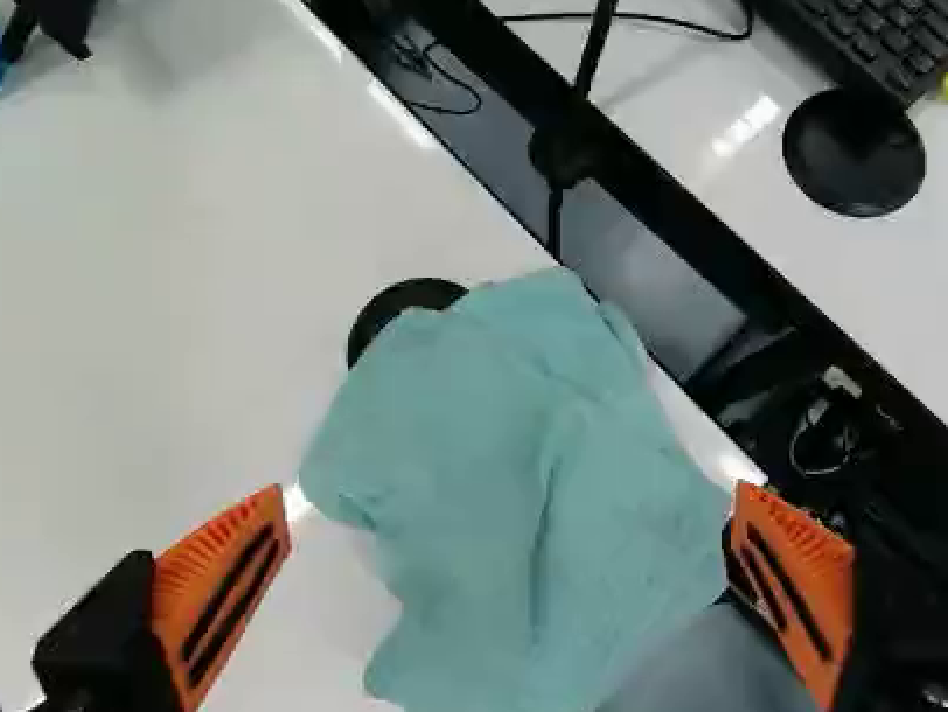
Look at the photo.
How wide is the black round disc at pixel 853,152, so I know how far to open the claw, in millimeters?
89 millimetres

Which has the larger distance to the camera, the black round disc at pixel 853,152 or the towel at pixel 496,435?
the black round disc

